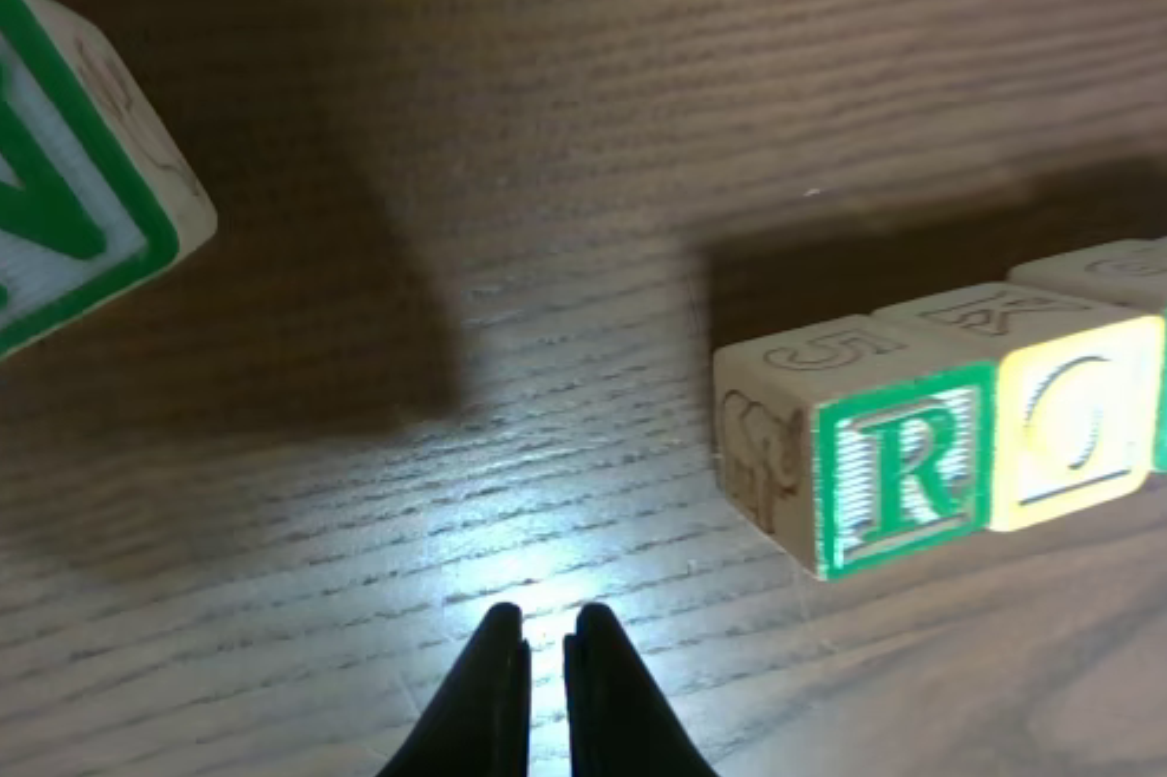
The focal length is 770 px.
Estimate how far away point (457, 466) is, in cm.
12.2
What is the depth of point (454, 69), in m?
0.105
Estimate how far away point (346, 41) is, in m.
0.101
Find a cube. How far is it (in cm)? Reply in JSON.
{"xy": [1073, 348], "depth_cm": 10.9}
